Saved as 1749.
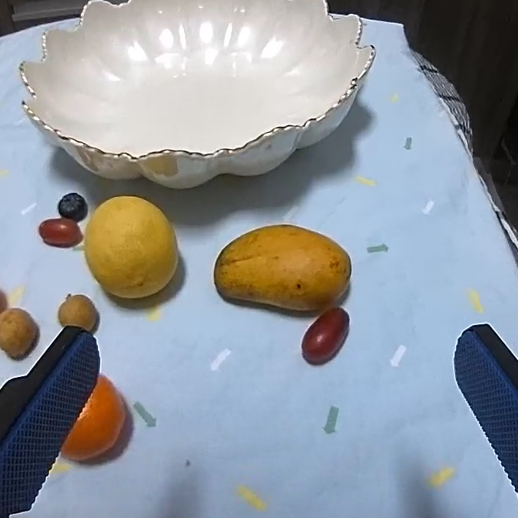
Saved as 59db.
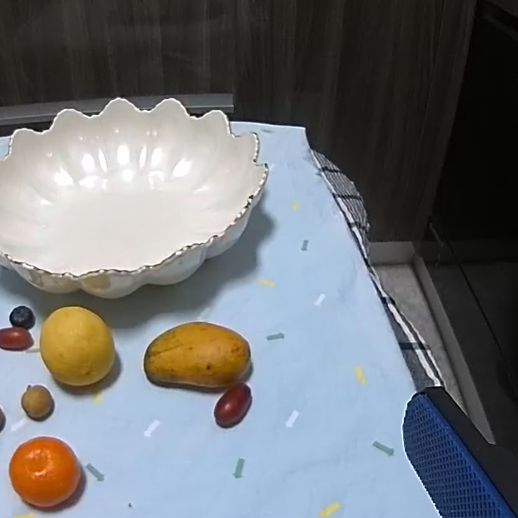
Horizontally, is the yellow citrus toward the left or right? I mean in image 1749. left
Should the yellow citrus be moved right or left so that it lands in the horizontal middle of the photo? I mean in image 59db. right
